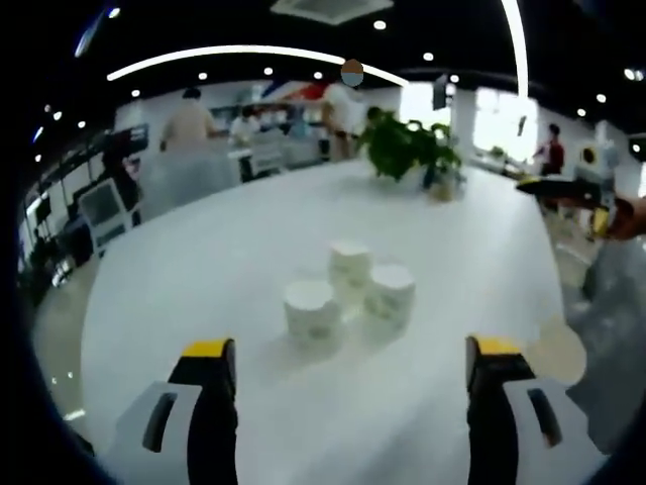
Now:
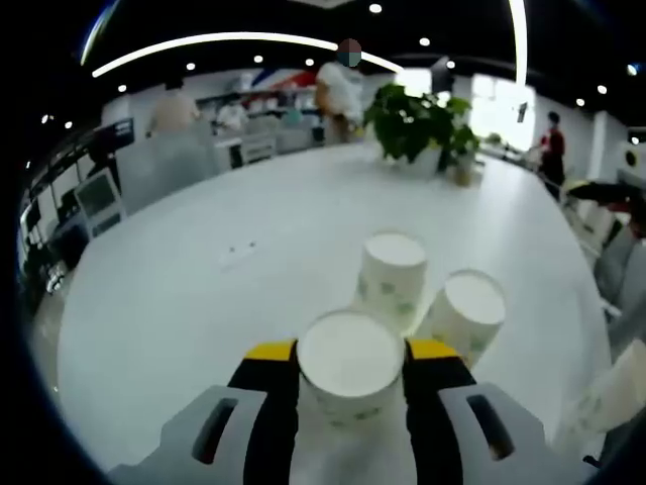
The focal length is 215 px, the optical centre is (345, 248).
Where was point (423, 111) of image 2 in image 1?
[405, 137]
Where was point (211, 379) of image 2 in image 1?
[228, 329]
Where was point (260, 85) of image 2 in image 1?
[271, 96]
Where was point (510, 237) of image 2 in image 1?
[474, 245]
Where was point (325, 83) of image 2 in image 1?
[330, 103]
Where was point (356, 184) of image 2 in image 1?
[349, 200]
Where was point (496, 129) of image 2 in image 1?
[497, 143]
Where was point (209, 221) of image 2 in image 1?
[227, 227]
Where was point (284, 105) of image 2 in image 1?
[292, 117]
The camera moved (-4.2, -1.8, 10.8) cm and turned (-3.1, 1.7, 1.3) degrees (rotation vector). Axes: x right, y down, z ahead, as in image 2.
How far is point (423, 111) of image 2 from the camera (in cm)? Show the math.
Match in image 1: (405, 137)
Lens distortion: too large to triangulate
Depth ≈ 44.3 cm
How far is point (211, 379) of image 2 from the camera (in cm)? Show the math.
Match in image 1: (228, 329)
Lens distortion: too large to triangulate
Depth ≈ 13.9 cm
